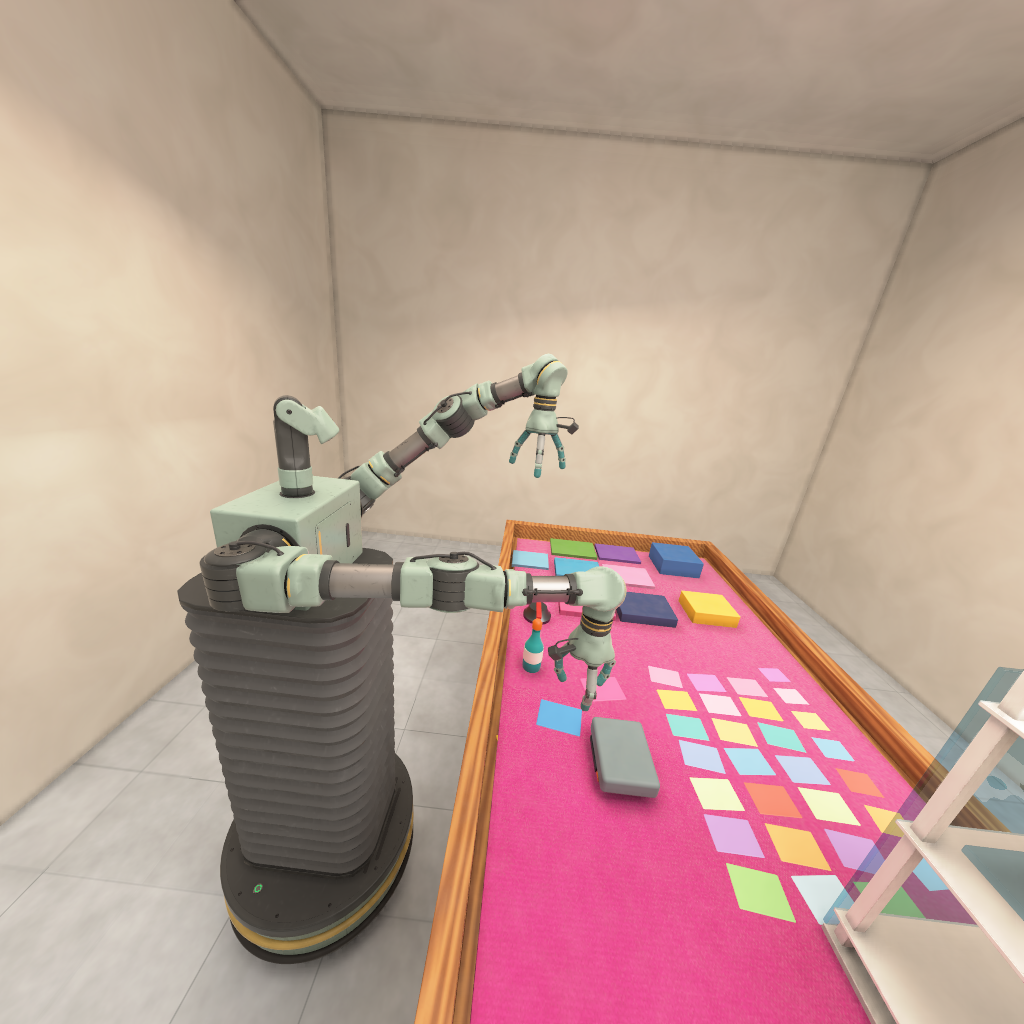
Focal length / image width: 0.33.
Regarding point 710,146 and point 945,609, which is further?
point 710,146

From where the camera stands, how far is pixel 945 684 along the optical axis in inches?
85.18

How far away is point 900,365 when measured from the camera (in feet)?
8.64

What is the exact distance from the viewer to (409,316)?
10.036 feet

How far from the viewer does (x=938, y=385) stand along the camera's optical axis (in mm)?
2373

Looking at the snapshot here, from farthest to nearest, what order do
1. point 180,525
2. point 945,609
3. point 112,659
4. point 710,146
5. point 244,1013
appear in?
point 710,146
point 945,609
point 180,525
point 112,659
point 244,1013

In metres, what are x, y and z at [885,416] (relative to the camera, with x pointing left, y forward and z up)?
(-2.670, 2.703, 0.683)

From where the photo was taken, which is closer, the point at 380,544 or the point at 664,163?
the point at 664,163

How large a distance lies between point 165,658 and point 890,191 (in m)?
5.30

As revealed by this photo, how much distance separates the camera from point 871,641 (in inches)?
103.44

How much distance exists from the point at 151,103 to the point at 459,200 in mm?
1753

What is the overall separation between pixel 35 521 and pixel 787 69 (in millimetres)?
3884

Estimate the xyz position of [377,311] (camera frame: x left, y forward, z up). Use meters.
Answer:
(1.088, 3.059, 1.622)

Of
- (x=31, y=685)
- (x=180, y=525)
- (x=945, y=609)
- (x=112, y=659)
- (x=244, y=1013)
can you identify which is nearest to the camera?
(x=244, y=1013)

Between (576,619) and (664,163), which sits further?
(664,163)

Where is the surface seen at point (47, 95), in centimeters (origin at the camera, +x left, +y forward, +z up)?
(150.8, 122.8, 135.3)

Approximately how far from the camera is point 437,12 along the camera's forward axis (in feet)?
5.96

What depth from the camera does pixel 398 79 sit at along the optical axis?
7.486 feet

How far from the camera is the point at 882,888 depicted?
1.956 feet

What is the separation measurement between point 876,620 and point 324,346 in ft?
14.80

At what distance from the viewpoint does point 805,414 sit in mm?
3156

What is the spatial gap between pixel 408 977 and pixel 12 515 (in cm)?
189.9

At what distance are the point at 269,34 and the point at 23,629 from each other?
3.10m
